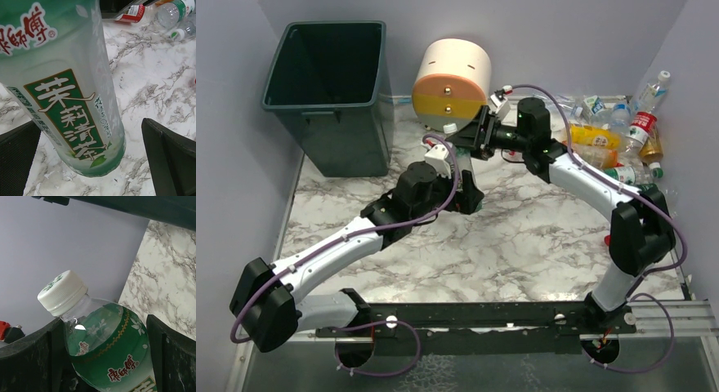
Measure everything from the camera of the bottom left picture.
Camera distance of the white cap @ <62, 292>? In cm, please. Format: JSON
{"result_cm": 10.9}
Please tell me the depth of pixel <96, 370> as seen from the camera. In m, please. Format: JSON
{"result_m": 0.108}
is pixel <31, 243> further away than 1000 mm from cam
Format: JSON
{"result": false}
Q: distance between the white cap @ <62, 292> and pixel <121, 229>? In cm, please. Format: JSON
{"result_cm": 58.6}
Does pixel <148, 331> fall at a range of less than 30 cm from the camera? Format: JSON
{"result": true}
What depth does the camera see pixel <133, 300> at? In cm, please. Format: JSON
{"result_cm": 63.8}
